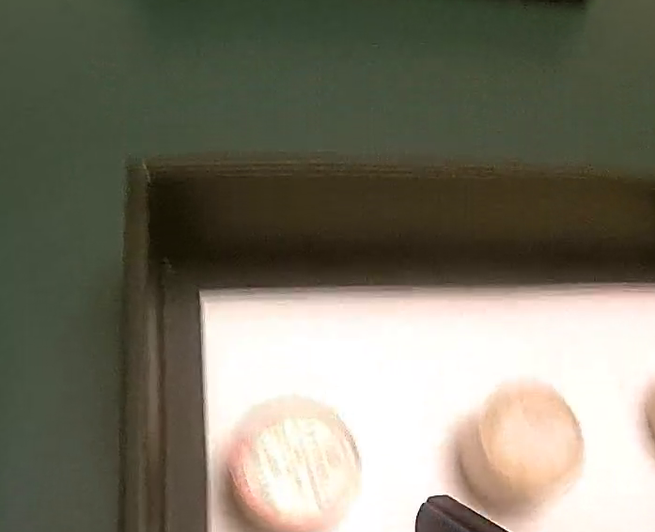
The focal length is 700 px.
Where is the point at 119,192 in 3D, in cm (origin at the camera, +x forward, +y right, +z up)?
(28.3, -8.5, 3.2)

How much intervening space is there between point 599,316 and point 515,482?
0.323ft

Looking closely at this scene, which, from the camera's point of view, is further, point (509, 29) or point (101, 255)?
point (509, 29)

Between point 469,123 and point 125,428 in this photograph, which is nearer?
point 125,428

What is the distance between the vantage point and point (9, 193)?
0.901 ft

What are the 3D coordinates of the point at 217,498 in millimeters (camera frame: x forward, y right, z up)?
(223, -35, -77)

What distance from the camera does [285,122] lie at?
0.316 m

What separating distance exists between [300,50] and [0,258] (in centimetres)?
17.9

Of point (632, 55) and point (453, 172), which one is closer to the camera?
point (453, 172)

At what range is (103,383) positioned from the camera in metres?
0.239

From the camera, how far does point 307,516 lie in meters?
0.202

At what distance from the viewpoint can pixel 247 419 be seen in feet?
0.786

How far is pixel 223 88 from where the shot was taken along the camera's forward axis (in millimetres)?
322

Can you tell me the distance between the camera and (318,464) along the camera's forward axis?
0.210m

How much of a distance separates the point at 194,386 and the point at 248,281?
0.047 m

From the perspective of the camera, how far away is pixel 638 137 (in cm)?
35.5

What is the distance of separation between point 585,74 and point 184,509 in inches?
12.36

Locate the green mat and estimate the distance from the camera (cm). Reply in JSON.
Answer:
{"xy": [33, 149], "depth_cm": 28.9}
